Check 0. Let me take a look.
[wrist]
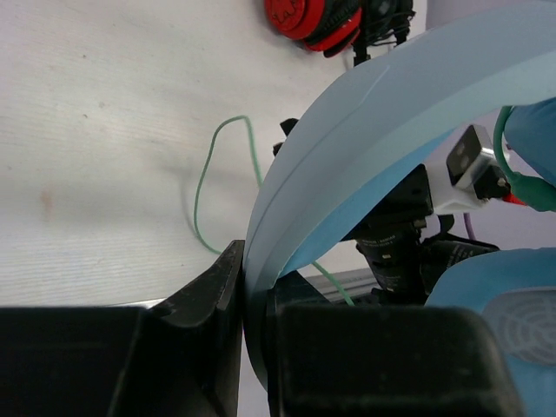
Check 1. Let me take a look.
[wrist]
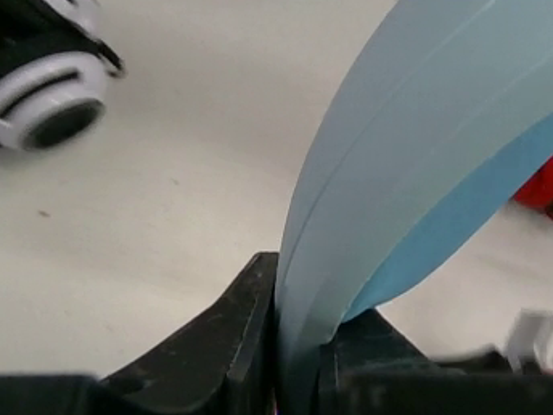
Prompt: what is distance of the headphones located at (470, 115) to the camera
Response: It's roughly 7.3 centimeters from the lens.

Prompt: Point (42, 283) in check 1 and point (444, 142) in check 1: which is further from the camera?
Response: Farther: point (42, 283) in check 1

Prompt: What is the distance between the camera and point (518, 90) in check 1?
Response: 7.0 centimeters from the camera.

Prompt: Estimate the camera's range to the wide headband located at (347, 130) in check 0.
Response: It's roughly 8.1 centimeters from the lens.

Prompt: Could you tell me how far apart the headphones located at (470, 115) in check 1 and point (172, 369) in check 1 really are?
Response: I'd say 4.8 centimeters.

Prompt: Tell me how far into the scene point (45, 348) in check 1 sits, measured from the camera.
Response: 49.3 centimeters or so.

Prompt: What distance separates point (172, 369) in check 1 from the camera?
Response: 7.9 centimeters from the camera.

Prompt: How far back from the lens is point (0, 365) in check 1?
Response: That's 48.2 centimeters.

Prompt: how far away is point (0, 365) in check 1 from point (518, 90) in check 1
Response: Around 49.0 centimeters.

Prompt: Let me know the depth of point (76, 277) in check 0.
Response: I'd say 33.0 centimeters.

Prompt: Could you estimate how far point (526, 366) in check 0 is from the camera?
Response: That's 14.3 centimeters.

